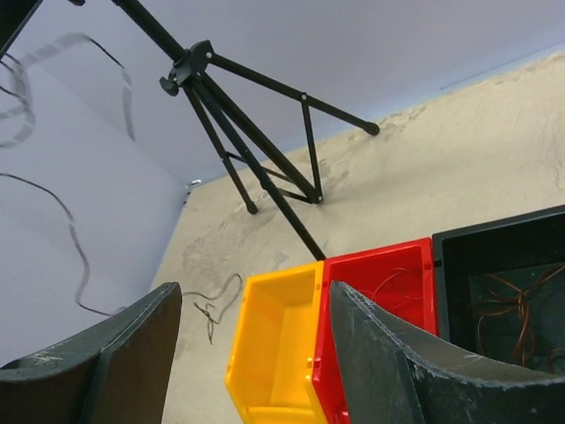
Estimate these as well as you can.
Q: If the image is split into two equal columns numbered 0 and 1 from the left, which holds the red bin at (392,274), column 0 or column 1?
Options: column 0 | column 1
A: column 1
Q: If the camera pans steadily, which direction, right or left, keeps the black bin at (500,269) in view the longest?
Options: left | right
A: right
